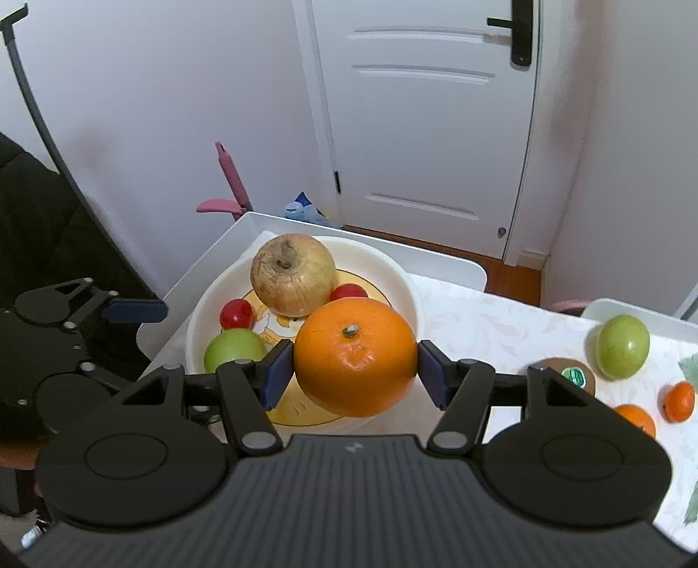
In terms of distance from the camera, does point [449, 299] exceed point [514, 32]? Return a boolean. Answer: False
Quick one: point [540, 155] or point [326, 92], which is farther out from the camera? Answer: Point [326, 92].
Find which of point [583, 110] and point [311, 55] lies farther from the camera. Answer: Point [311, 55].
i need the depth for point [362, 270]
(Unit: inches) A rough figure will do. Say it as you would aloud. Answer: Twelve inches.
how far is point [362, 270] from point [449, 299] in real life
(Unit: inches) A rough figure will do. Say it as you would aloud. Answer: Three inches.
